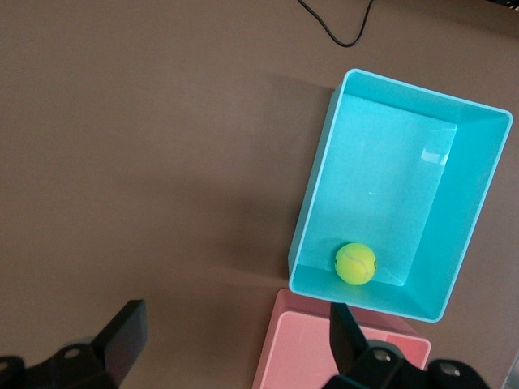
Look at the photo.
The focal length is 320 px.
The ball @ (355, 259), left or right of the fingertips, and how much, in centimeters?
16.4 centimeters right

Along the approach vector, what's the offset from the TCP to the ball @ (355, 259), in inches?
12.9 inches

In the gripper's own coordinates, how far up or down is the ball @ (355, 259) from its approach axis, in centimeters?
8.1 centimeters down

